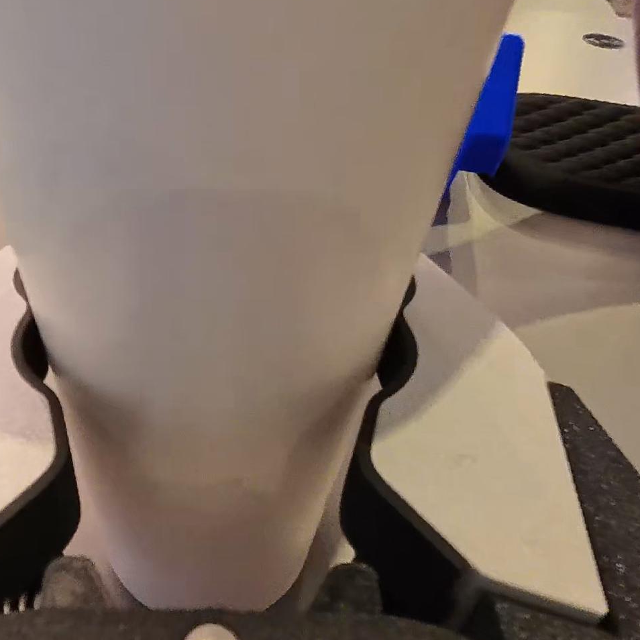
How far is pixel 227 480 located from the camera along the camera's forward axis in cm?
10.0

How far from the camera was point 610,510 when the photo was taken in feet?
0.256

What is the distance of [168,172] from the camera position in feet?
0.173

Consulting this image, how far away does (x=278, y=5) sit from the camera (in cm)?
4.3

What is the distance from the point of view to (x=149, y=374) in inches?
3.05

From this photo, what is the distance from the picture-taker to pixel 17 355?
0.083 metres

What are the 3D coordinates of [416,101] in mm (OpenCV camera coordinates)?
(9, -22, 56)

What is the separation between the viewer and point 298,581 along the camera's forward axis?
0.181 meters

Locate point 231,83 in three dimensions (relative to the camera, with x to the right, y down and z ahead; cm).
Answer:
(-0.8, -2.2, 4.7)

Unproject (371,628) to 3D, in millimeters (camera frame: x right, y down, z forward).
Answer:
(4, 29, 56)

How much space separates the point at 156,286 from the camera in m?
0.064

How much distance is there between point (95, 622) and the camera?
2.00 inches
